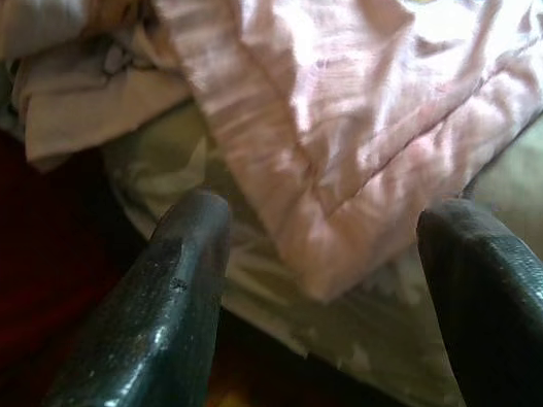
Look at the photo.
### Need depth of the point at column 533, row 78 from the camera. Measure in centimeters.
28.5 cm

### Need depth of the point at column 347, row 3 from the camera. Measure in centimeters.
34.6 cm

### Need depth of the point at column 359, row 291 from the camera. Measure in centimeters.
30.6 cm

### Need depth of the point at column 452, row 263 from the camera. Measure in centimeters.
8.1 cm

